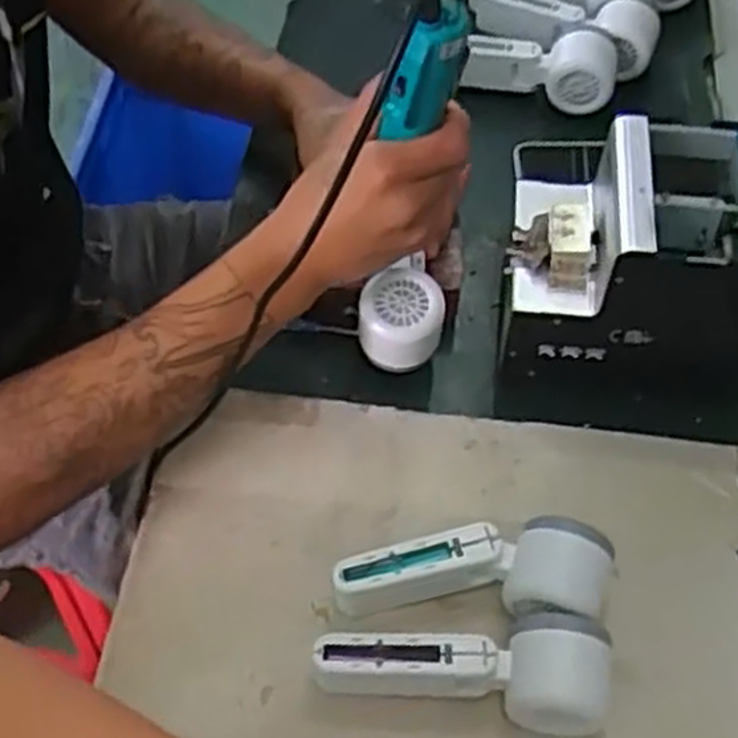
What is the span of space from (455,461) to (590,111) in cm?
36.3

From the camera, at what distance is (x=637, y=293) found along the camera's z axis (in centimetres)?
60.8

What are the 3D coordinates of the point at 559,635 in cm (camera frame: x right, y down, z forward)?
(10.5, 14.6, 53.7)

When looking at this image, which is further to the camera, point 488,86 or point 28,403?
point 488,86

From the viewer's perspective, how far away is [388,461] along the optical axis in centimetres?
66.7

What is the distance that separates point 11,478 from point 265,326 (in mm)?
169

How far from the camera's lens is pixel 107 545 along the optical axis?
2.670ft

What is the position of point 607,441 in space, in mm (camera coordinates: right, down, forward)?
(163, 50, 673)

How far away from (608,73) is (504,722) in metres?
0.551

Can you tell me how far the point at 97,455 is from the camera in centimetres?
57.4

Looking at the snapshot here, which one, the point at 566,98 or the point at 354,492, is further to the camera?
the point at 566,98

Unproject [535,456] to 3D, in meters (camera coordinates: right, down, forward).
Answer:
(0.113, 0.059, 0.665)

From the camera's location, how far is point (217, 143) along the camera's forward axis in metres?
1.435

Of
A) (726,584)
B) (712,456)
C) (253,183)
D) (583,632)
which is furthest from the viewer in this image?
(253,183)

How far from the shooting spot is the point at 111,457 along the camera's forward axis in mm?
581

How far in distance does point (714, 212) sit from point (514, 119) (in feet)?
0.867

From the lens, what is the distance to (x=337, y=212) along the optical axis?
1.838 feet

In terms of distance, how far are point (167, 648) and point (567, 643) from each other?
23.4 cm

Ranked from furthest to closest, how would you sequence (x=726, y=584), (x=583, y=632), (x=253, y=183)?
1. (x=253, y=183)
2. (x=726, y=584)
3. (x=583, y=632)

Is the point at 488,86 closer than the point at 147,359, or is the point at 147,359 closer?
the point at 147,359

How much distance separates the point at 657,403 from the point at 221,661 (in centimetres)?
34.3

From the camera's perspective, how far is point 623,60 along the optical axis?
33.50 inches

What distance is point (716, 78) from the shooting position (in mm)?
886
